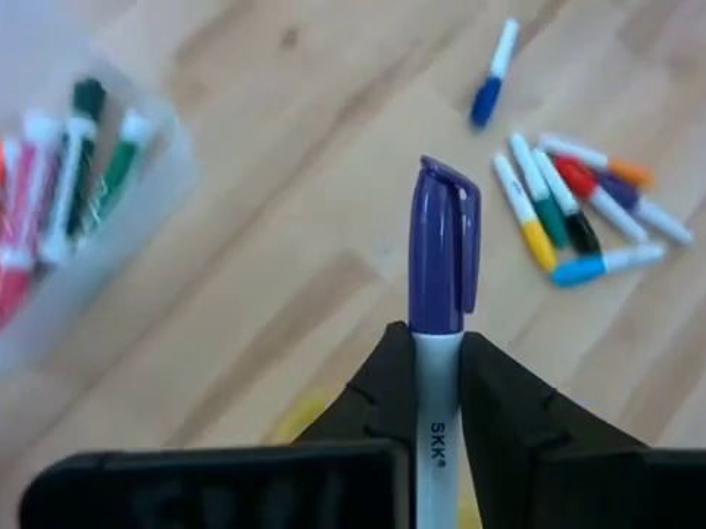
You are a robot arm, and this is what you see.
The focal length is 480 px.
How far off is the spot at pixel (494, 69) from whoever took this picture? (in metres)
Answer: 0.337 m
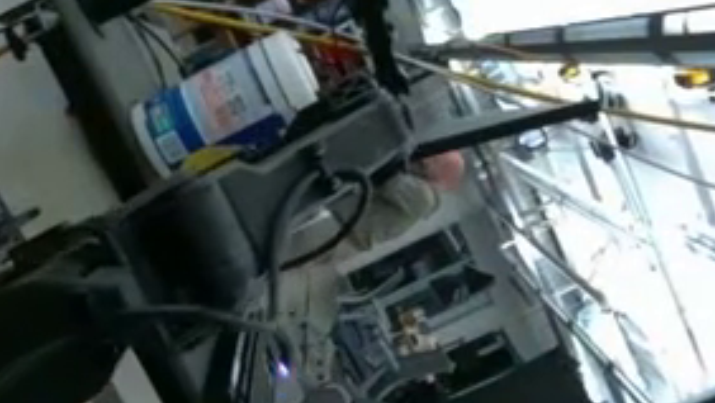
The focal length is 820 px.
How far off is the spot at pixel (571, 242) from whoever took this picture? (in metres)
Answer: 4.889 m
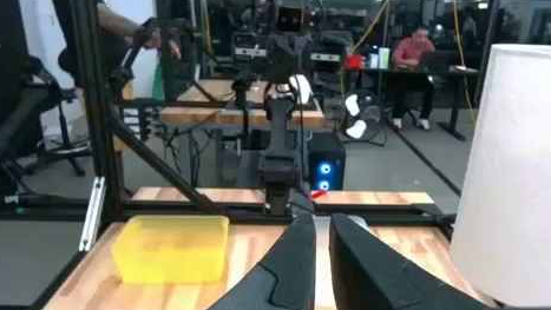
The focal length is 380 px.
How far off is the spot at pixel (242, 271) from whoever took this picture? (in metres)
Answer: 0.695 m
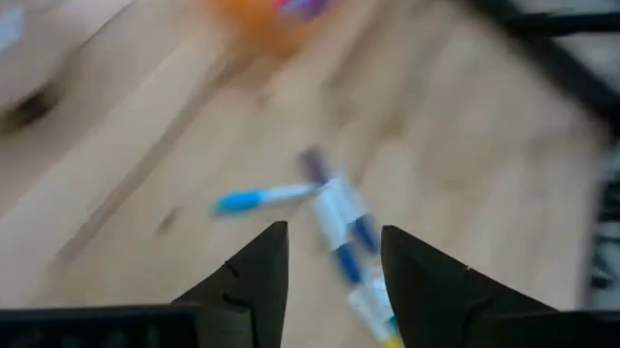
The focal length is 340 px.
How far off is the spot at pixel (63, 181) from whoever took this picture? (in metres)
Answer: 0.253 m
